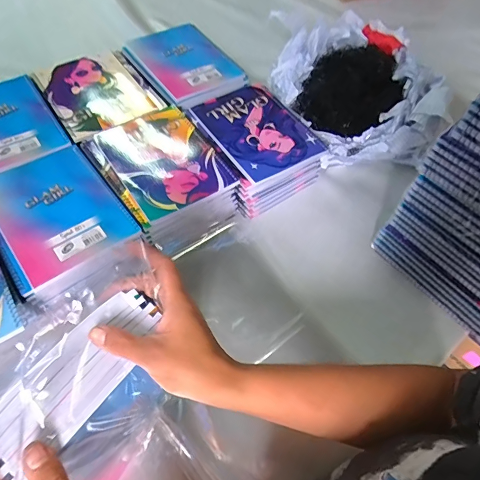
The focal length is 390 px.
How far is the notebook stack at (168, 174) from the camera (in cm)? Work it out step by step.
Edge pixels: (127, 122), (212, 237)
Actual size ≈ 22.7 cm
Apparent size = √((212 - 127)² + (237 - 122)²) = 143 px
Distance = focal length · actual size / apparent size = 390 · 22.7 / 143 = 61.9 cm
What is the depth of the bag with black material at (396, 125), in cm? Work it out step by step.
Edge pixels: (269, 88), (449, 88)
Actual size ≈ 33.9 cm
Apparent size = 449 - 269 = 180 px
Distance = focal length · actual size / apparent size = 390 · 33.9 / 180 = 73.5 cm
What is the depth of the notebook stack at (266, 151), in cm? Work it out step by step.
Edge pixels: (235, 90), (290, 196)
Actual size ≈ 20.6 cm
Apparent size = √((290 - 235)² + (196 - 90)²) = 119 px
Distance = focal length · actual size / apparent size = 390 · 20.6 / 119 = 67.5 cm
